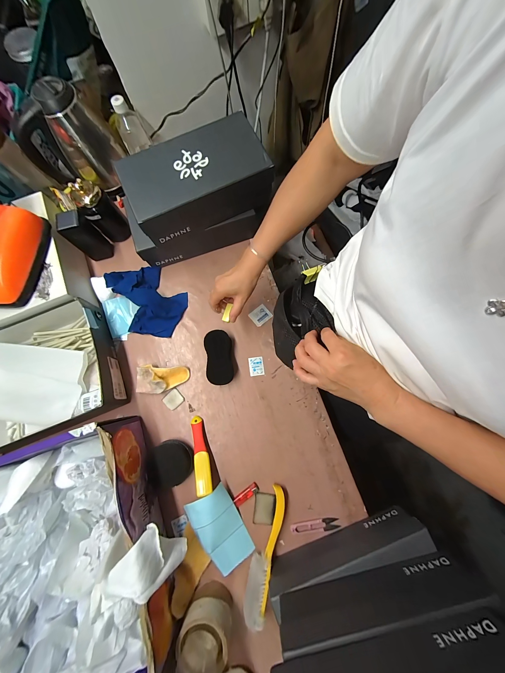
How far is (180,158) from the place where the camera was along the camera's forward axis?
0.466 meters

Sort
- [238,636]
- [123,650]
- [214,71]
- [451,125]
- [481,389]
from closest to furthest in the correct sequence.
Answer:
1. [451,125]
2. [481,389]
3. [123,650]
4. [238,636]
5. [214,71]

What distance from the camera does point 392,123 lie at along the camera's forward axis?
0.208m

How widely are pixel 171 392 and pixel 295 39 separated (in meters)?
0.848

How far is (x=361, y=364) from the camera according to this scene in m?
0.282

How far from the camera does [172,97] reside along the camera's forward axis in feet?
1.801

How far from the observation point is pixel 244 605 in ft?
1.463

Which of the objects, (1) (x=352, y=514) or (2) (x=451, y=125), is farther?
(1) (x=352, y=514)

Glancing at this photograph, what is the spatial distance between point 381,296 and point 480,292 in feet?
0.239

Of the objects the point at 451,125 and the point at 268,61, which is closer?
the point at 451,125

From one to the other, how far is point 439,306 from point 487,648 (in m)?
0.398

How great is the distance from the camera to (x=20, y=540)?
1.275ft

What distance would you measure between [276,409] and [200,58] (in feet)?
2.691

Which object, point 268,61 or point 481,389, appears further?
point 268,61

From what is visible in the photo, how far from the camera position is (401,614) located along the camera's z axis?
31.6cm

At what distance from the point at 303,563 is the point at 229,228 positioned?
72.5 centimetres

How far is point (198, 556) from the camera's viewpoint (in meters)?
0.476

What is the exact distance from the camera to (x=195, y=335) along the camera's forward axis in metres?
0.585

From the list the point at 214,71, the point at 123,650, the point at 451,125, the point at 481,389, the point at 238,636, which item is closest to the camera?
the point at 451,125

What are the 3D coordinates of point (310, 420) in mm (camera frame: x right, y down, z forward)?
(135, 196, 533)

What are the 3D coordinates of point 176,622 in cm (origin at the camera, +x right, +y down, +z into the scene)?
(-13.9, 52.8, 42.1)

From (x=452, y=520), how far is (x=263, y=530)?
1229 mm

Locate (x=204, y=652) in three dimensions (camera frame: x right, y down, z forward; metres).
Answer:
(-0.085, 0.560, 0.404)
